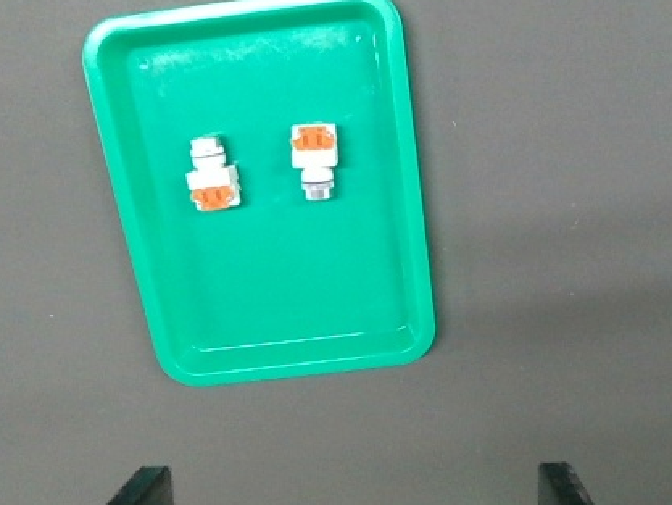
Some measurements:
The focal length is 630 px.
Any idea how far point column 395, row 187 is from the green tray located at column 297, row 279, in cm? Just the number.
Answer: 13.0
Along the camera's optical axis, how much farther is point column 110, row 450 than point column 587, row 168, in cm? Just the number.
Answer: 12.8
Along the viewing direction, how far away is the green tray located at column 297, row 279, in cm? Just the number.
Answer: 59.8
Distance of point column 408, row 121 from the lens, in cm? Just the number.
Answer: 52.0
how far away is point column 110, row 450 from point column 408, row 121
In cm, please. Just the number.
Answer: 45.9
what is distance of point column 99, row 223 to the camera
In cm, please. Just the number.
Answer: 60.3
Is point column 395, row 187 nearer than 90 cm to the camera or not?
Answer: Yes
